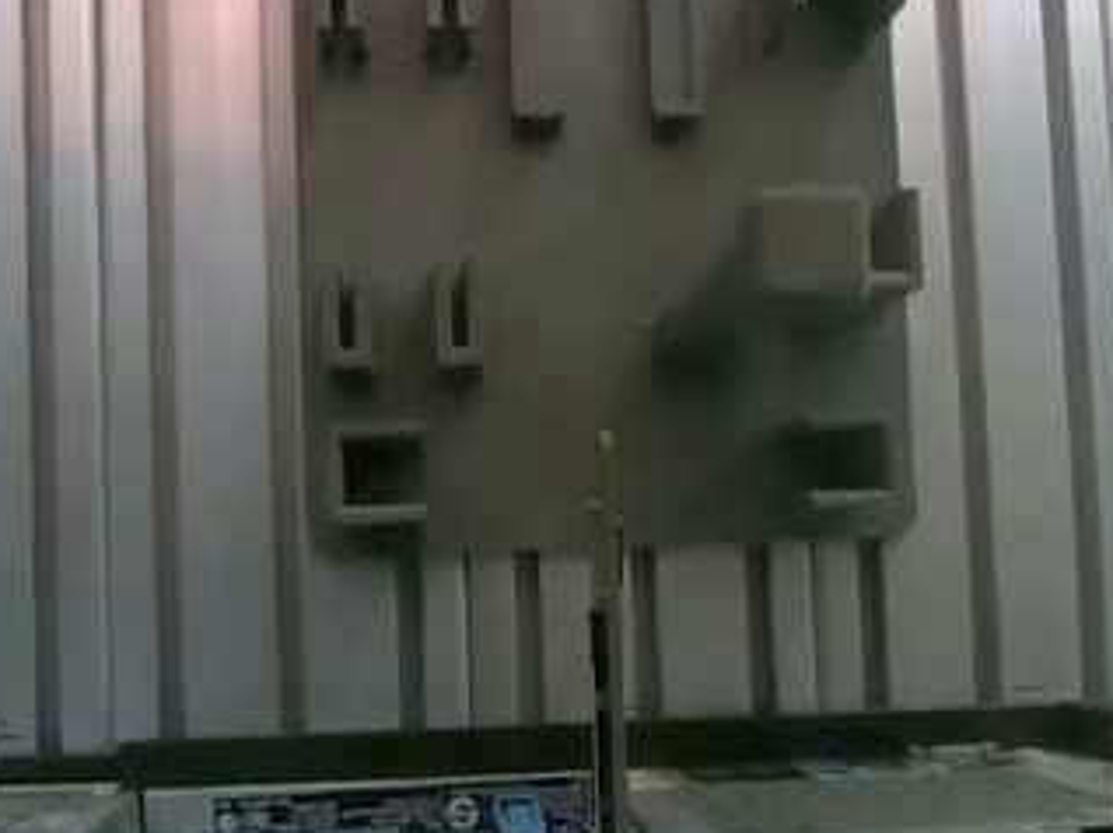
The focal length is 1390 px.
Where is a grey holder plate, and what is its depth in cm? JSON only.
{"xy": [603, 204], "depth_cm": 47.2}
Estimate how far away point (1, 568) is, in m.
0.454
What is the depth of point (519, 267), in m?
0.469
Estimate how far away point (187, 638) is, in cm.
45.8
